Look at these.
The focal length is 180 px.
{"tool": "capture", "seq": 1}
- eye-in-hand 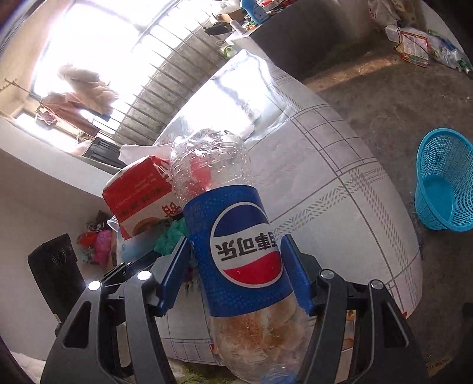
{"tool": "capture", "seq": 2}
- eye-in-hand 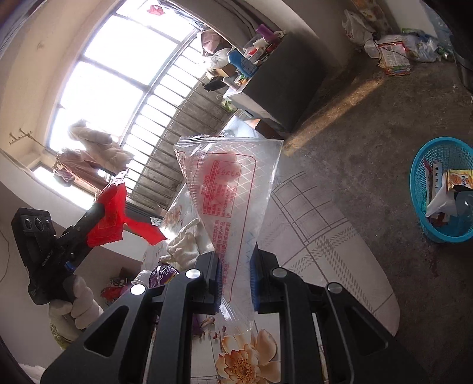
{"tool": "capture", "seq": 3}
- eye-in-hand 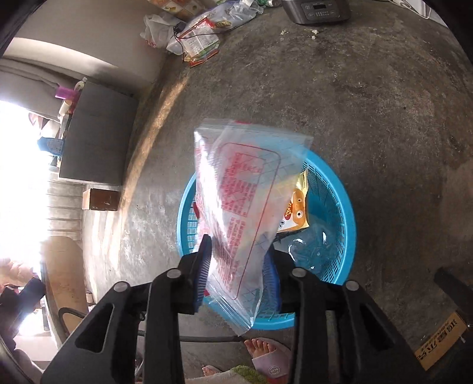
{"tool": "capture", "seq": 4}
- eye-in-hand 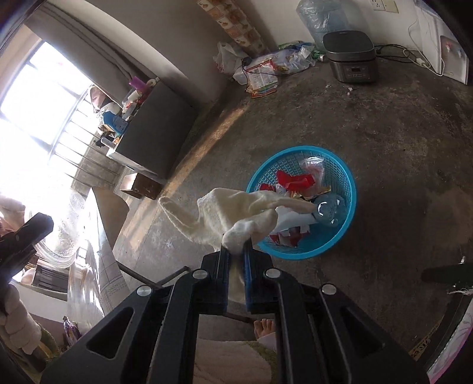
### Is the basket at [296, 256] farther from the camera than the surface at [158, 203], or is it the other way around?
The surface at [158, 203], by depth.

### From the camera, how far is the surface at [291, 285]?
The depth is 2.7 inches.

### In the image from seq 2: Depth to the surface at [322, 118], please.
35.1 inches, roughly.

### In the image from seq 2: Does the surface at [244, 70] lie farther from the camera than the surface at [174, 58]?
no

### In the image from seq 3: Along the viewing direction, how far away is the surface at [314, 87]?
Maybe 15.3 inches.

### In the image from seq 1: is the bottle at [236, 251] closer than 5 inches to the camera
yes

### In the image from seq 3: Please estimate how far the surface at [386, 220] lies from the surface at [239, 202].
The distance is about 14.3 inches.

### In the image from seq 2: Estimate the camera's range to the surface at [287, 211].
The depth is 8.5 inches.

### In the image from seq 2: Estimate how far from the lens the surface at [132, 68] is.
I'd estimate 65.8 inches.

